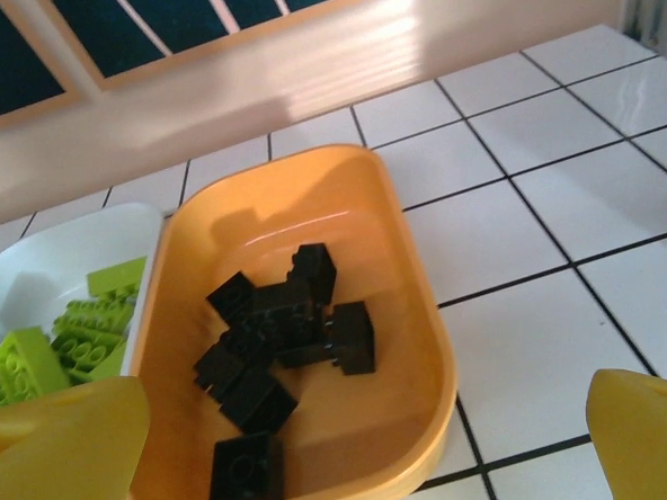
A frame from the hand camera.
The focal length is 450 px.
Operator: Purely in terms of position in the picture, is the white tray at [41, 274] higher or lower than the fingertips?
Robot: higher
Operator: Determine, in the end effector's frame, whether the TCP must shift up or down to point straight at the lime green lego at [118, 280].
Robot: down
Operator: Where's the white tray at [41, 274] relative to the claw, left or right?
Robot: left
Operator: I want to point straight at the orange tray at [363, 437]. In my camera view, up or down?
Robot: down
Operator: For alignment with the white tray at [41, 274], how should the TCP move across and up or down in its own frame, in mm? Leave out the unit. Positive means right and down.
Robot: (-263, 120)
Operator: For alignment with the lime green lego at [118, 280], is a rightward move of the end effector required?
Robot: no
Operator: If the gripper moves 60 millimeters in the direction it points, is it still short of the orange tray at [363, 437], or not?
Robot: yes
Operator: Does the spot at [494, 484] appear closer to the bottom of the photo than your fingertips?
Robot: yes
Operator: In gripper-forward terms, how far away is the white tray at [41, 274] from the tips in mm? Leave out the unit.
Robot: 244
